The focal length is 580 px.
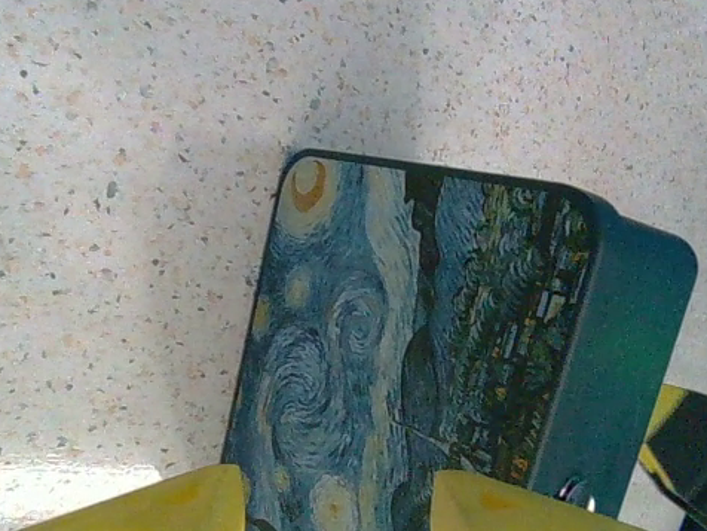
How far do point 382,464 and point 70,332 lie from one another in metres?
0.111

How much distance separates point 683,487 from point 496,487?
27.7cm

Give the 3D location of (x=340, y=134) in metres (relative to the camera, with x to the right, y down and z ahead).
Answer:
(-0.005, -0.053, 0.239)

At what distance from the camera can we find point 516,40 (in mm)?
293

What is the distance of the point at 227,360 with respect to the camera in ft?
0.755

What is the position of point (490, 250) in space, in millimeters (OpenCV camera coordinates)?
(36, -4, 155)

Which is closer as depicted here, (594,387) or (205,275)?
(594,387)

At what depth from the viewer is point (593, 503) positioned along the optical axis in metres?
0.171

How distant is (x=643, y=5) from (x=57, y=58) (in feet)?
1.099

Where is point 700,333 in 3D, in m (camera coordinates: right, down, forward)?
(0.323, 0.064, 0.548)

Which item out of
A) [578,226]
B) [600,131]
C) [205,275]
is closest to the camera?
[578,226]

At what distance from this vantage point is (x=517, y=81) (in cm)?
30.0

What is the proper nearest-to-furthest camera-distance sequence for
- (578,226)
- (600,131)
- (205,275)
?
(578,226) < (205,275) < (600,131)

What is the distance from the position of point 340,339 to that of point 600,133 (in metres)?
0.252

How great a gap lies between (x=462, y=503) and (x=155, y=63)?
0.167 m

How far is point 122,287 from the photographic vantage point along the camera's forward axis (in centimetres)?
19.6

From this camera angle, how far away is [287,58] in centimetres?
21.6

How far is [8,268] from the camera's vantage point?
0.566ft

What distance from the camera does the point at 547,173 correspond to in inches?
13.20

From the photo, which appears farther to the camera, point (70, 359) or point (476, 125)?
point (476, 125)

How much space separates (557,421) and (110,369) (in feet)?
0.485

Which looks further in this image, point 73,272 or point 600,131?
point 600,131

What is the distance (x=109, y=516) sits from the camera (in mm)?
69
